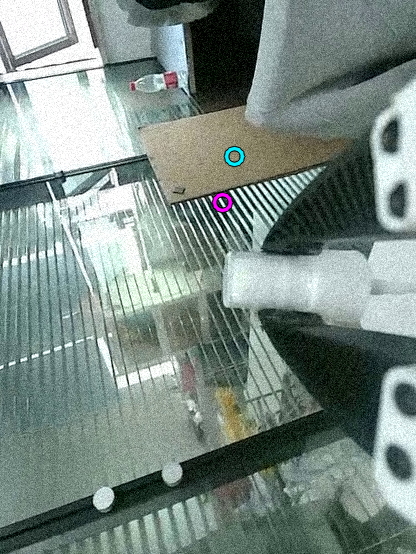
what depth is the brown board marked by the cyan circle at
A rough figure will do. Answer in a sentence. The range from the camera to the brown board marked by the cyan circle is 1168 mm.
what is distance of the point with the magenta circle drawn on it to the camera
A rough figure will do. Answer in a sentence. The distance from the camera to the point with the magenta circle drawn on it is 1055 mm.
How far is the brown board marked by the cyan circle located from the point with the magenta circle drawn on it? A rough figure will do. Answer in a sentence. A straight line from the brown board marked by the cyan circle to the point with the magenta circle drawn on it would be 197 mm long.
